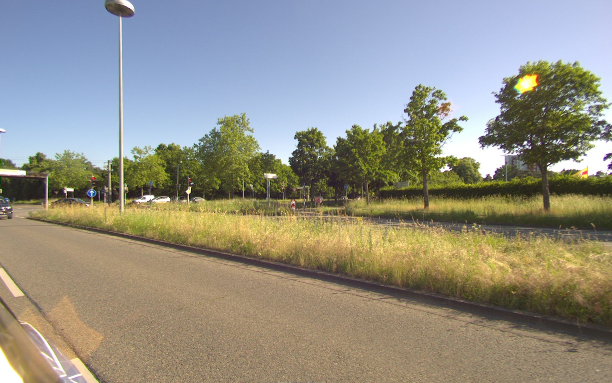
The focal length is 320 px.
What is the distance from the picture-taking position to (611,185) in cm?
2831

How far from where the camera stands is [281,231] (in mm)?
8122

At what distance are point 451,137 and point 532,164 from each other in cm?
779

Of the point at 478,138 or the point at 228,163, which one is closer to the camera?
the point at 478,138

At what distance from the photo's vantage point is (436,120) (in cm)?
2604

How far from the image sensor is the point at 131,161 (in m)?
66.5

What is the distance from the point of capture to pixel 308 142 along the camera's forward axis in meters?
51.7

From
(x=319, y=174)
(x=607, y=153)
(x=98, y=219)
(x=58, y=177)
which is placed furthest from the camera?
(x=58, y=177)

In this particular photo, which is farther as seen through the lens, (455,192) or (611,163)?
(455,192)

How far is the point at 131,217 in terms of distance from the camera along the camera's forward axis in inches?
520

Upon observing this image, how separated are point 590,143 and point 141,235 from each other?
27.9m

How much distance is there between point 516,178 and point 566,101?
54.7 ft

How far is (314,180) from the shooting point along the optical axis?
49.6 meters

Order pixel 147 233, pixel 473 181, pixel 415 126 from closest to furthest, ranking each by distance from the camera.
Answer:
pixel 147 233
pixel 415 126
pixel 473 181

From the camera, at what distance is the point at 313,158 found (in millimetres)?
48984

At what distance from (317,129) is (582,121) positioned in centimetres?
3276

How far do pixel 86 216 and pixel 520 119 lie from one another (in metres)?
26.2

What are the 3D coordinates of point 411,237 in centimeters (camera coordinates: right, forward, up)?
(243, 701, -102)

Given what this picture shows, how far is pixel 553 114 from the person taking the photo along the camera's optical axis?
2123cm

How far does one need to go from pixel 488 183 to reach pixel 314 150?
24971mm

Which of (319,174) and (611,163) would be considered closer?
(611,163)

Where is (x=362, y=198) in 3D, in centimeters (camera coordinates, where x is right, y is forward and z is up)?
(869, 4526, -108)

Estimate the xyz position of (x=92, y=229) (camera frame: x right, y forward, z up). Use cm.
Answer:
(-941, 1434, -169)
